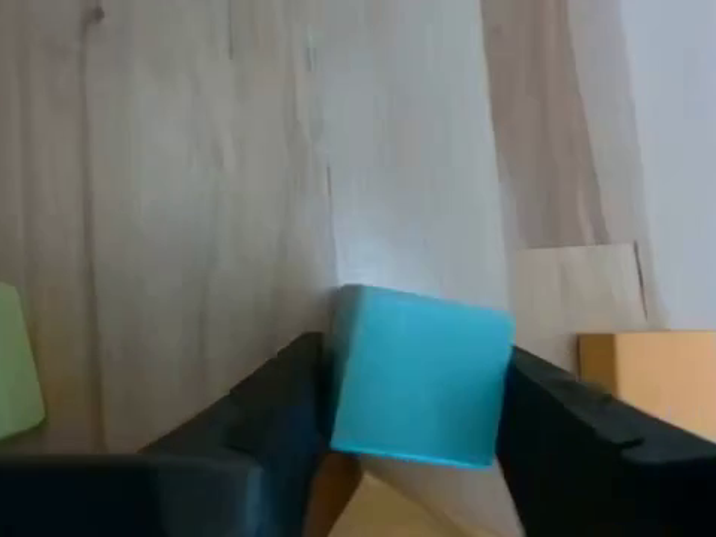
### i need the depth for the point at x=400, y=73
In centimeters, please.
The point at x=400, y=73 sits about 12.5 cm away.

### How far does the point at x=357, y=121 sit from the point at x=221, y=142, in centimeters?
Just about 3.4 cm.

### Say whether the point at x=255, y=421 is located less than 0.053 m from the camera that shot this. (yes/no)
no

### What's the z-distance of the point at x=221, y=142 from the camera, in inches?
Close to 4.5 in.

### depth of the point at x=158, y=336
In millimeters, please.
That's 108 mm.

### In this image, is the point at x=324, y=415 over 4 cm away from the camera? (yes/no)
yes

